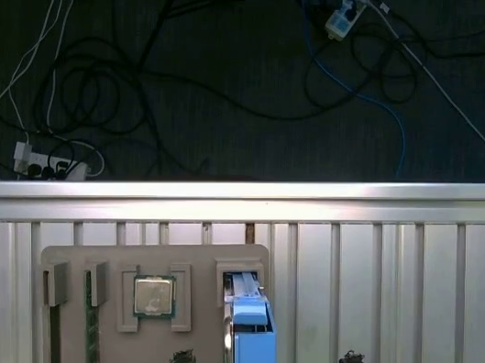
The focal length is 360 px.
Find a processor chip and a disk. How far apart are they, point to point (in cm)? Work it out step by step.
Processor chip: pixel (154, 296), depth ≈ 31.5 cm
Disk: pixel (251, 344), depth ≈ 17.8 cm
Offset in the image plane ≈ 7.6 cm
Depth offset = 31.5 - 17.8 = 13.7 cm
Distance = √(offset in the image plane² + depth offset²) = √(7.6² + 13.7²) = 15.7 cm
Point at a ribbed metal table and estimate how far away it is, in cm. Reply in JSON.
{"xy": [395, 293], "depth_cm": 33.8}
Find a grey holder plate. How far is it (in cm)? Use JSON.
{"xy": [203, 267], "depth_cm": 32.8}
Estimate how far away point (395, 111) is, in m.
1.144
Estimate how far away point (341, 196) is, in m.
0.334
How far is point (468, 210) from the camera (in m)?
0.336
